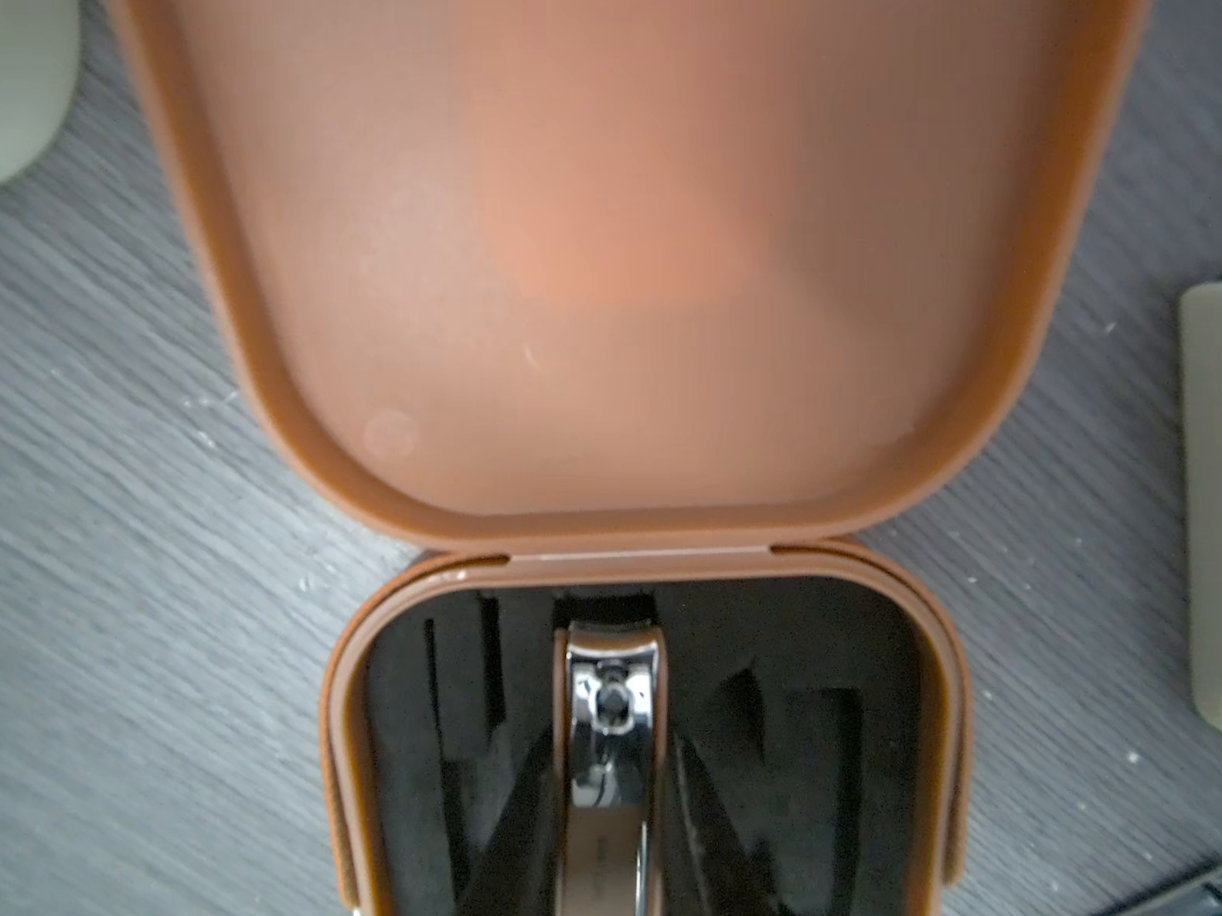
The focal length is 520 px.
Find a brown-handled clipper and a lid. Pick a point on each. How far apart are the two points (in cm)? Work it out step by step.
Brown-handled clipper: at (611, 662), depth ≈ 7.8 cm
Lid: at (632, 272), depth ≈ 7.3 cm
Gap in the image plane ≈ 5.3 cm
Depth gap = 7.8 - 7.3 = 0.5 cm
Total distance = √(gap in the image plane² + depth gap²) = √(5.3² + 0.5²) = 5.3 cm
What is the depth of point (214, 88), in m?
0.066
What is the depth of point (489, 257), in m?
0.071
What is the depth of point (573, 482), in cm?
8.1
